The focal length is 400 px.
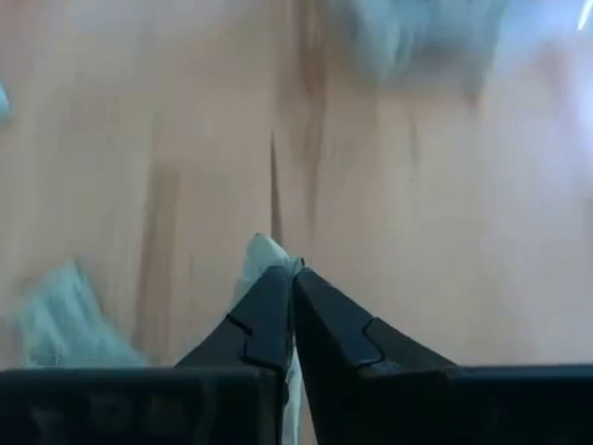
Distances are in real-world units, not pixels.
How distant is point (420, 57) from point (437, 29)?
20 millimetres

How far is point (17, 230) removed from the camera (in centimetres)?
12.4

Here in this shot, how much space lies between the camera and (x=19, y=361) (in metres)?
0.111

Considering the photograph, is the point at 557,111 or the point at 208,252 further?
the point at 557,111

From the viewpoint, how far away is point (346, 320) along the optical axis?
7.4 cm

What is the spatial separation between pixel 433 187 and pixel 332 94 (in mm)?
53

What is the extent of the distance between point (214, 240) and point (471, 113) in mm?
116

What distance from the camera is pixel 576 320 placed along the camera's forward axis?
0.143 m

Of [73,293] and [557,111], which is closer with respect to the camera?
[73,293]

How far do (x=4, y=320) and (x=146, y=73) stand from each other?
10.2 cm

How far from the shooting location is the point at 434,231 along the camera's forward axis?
148mm

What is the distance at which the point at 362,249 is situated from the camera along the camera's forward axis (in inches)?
5.55

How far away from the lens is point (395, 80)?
16.7cm

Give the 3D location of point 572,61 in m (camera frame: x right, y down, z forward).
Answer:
(0.122, -0.072, 0.189)

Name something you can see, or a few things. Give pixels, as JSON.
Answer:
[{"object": "Stevia packet", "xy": [264, 262]}]

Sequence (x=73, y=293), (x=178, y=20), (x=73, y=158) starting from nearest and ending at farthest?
(x=73, y=293) < (x=73, y=158) < (x=178, y=20)

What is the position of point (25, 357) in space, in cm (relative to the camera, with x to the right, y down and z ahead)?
(-7.8, 3.9, 10.8)

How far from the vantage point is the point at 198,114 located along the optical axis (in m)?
0.150
